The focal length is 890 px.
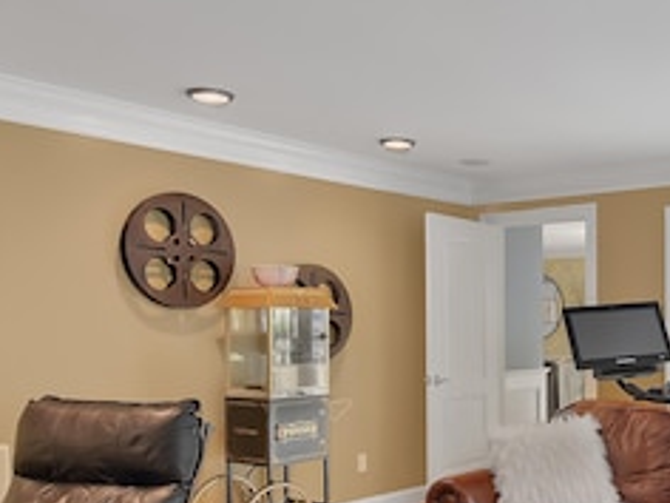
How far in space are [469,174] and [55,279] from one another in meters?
2.84

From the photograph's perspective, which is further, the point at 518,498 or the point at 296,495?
the point at 296,495

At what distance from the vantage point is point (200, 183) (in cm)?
515

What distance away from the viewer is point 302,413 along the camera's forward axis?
488 cm

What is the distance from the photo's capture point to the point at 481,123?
4768mm

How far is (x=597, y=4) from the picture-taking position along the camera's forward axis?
304 cm

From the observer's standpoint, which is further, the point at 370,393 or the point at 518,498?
the point at 370,393

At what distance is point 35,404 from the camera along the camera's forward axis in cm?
387

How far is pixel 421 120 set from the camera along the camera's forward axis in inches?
188

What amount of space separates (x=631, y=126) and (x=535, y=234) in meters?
2.32

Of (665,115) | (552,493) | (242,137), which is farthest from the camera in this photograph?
(242,137)

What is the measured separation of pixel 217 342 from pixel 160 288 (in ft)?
1.39

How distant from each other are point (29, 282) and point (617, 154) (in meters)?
3.27

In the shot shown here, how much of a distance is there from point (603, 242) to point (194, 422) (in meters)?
3.32

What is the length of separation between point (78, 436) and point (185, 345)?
54.8 inches

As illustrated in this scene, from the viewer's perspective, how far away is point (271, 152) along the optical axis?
5.42 metres

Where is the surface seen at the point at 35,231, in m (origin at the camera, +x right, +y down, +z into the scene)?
(-1.30, -0.05, 4.58)

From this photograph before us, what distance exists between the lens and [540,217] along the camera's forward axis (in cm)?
620

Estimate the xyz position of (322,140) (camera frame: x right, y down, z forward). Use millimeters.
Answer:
(-29, -607, 5381)

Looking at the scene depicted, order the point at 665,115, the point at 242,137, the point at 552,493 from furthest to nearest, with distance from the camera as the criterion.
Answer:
the point at 242,137
the point at 665,115
the point at 552,493

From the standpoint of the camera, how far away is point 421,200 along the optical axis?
6.28 m

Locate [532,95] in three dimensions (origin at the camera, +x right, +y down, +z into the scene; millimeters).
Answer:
(921, -721, 4182)

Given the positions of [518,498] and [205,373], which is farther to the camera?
[205,373]
